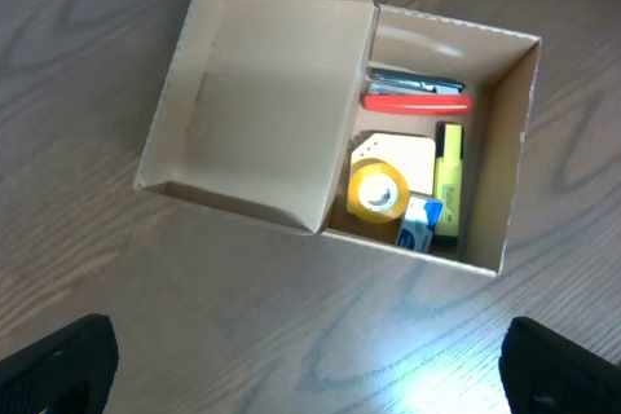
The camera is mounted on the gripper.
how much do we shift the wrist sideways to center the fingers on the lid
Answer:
Left: 3.9 cm.
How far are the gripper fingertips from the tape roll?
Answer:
31.0 cm.
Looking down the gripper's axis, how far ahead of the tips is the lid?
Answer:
25.2 cm.
